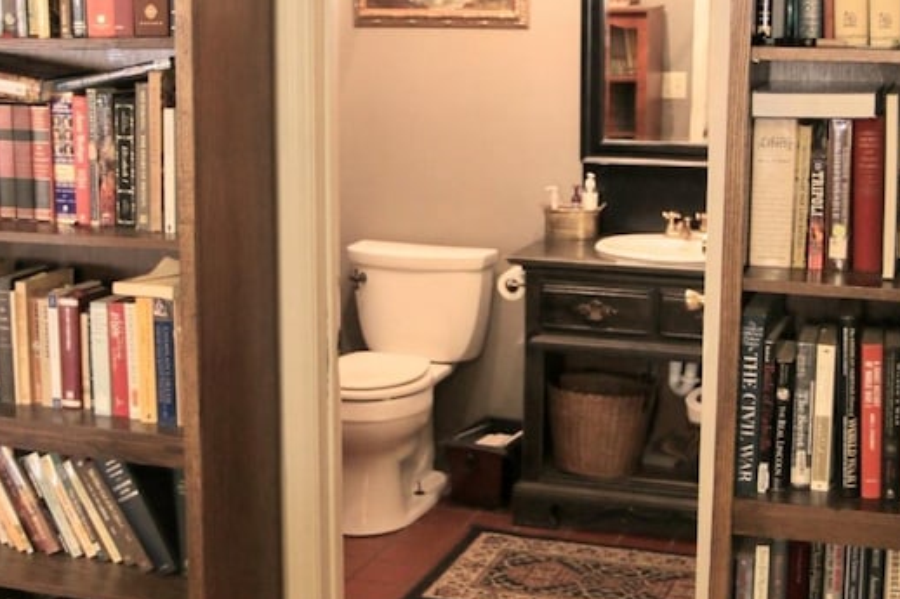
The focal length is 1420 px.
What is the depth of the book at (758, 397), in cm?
223.6
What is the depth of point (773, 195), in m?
2.221
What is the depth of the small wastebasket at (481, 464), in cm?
449.6
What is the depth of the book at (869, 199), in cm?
219.3
